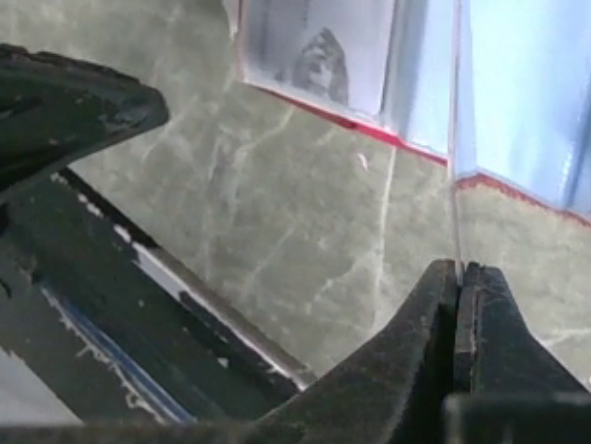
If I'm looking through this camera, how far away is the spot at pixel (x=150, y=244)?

0.374 metres

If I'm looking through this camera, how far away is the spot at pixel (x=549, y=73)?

0.201 metres

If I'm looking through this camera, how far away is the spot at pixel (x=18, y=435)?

0.037 metres

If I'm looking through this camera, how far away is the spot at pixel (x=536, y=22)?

0.201 metres

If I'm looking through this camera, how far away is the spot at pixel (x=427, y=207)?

0.256 metres

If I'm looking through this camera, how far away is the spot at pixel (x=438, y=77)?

0.229 metres

